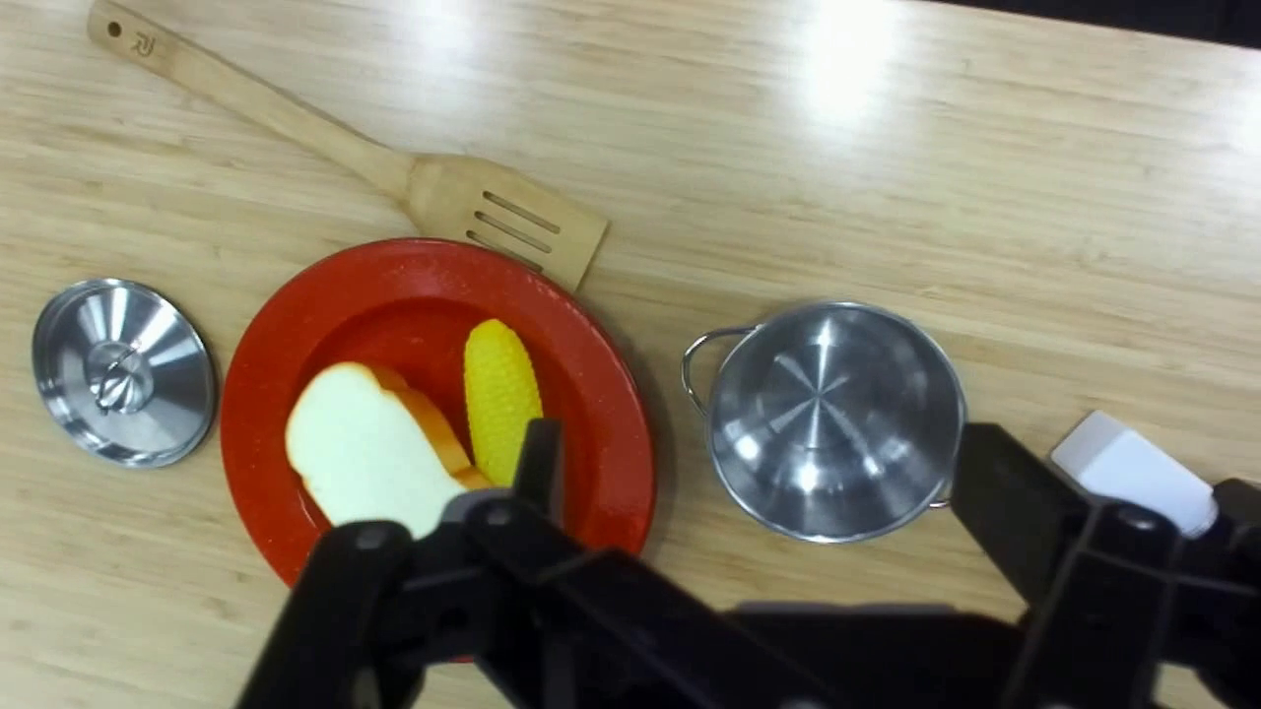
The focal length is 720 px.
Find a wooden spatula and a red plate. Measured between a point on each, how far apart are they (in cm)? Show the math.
Wooden spatula: pixel (473, 192), depth ≈ 38.4 cm
Red plate: pixel (611, 434), depth ≈ 40.7 cm
Difference across the image ≈ 15.0 cm
Depth difference = 40.7 - 38.4 = 2.3 cm
Distance = √(difference across the image² + depth difference²) = √(15.0² + 2.3²) = 15.2 cm
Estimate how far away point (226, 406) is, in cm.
42.3
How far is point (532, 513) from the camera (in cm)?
11.6
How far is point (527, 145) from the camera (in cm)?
38.1
